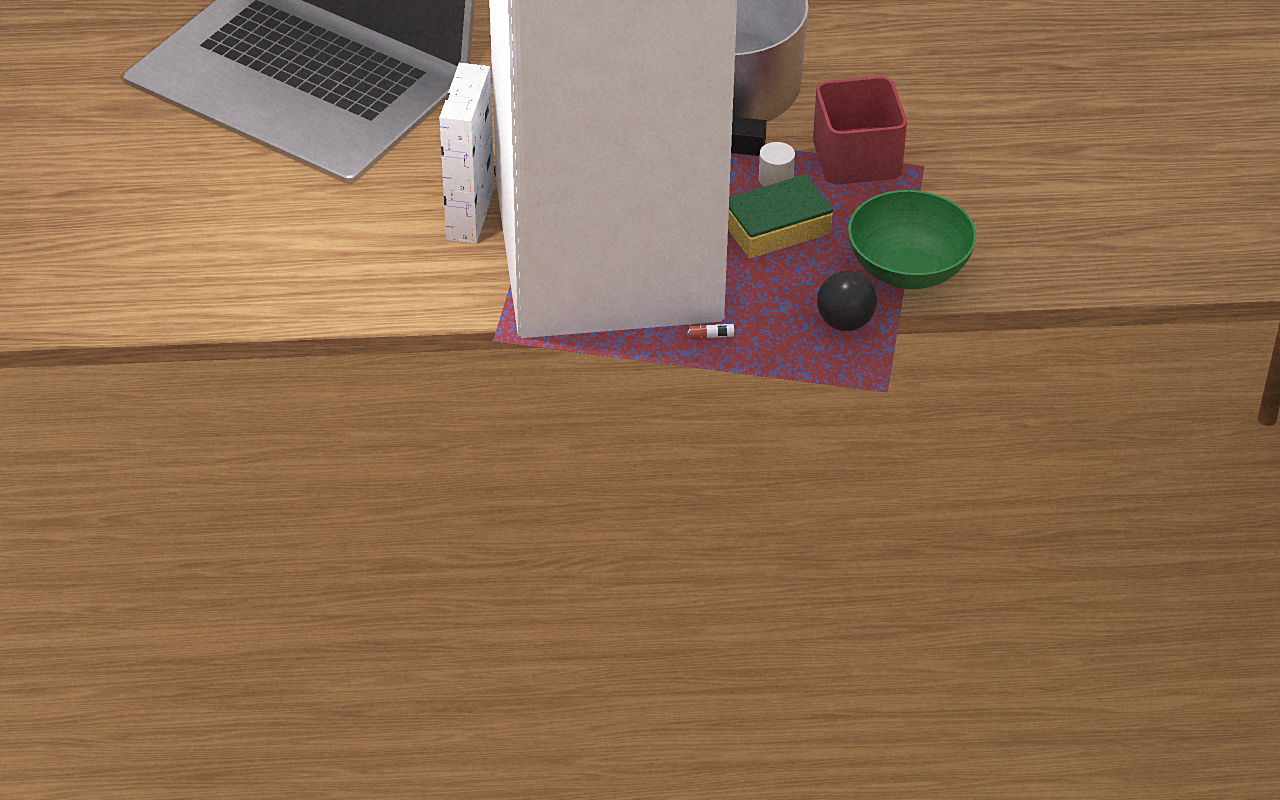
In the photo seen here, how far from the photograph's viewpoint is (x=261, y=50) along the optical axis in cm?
347.2

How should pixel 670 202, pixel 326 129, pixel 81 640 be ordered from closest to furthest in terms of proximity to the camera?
pixel 670 202 → pixel 326 129 → pixel 81 640

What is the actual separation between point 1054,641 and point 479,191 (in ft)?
3.76

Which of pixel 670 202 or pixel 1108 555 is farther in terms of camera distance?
pixel 1108 555

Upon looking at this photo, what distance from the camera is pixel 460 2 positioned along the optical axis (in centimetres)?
339.1

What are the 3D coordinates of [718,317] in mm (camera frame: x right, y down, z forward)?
(88, -92, 3149)

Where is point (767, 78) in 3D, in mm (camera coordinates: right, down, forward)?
(151, -382, 3352)

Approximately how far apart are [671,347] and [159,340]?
56.7 centimetres

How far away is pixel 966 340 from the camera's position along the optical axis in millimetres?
4292

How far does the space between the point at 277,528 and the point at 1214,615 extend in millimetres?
1318

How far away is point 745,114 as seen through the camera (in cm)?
337.8

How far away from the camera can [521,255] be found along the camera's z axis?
304.6 cm

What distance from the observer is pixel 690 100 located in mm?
2924

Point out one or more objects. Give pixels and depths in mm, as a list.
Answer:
- bin [859,130]: 3272 mm
- cylinder [776,163]: 3287 mm

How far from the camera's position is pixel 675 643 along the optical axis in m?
3.86

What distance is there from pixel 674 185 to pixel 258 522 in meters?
1.23

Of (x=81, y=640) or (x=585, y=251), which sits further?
(x=81, y=640)

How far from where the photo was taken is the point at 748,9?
3.50 m
